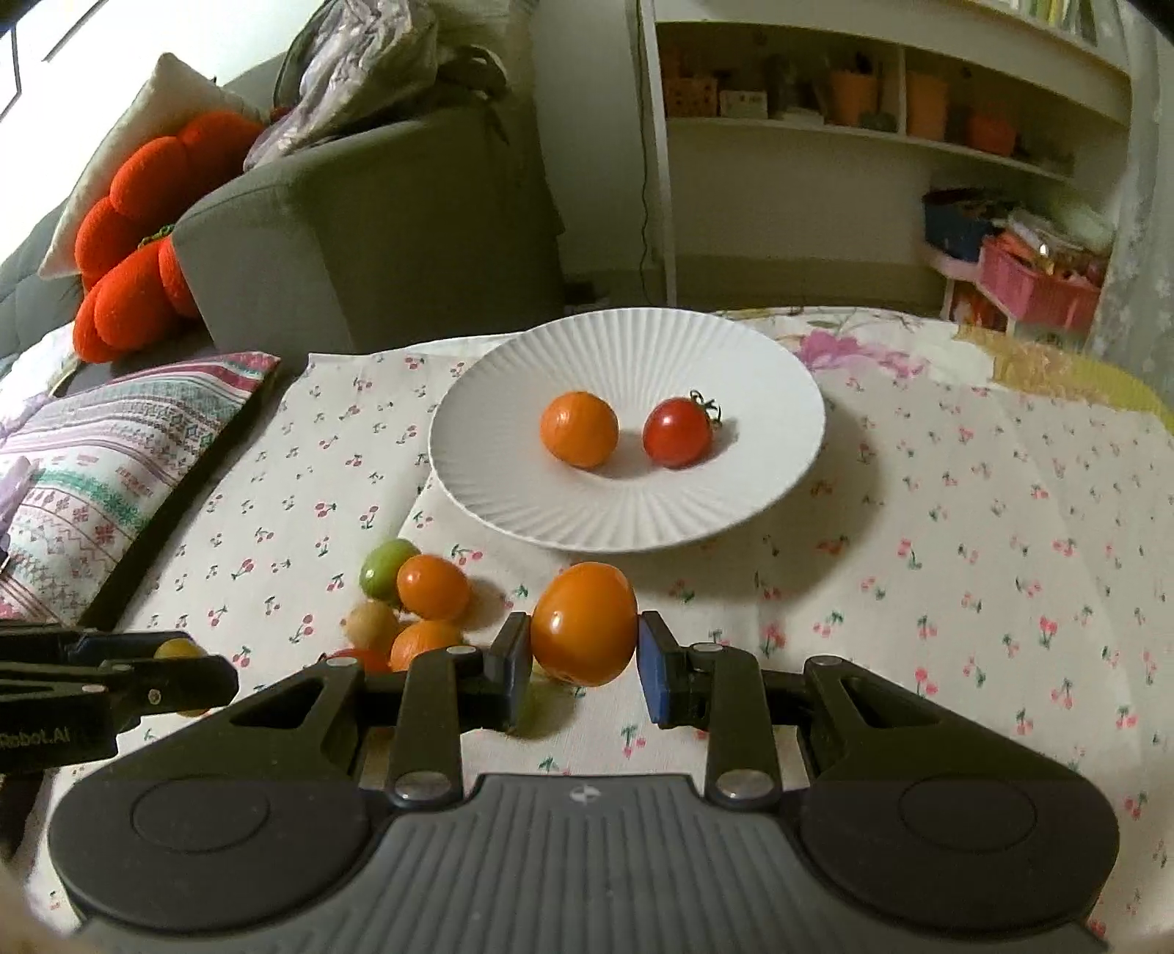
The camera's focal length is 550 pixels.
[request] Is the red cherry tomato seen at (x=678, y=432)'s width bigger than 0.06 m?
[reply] No.
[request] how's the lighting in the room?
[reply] indoor, a bit dim towards the back
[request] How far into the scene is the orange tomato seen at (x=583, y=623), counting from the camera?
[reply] 0.13 m.
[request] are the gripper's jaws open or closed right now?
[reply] they're closed around a small orange tomato.
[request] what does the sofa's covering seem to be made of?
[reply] it looks like it's covered in fabric.
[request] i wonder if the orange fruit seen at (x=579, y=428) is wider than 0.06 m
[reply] No.
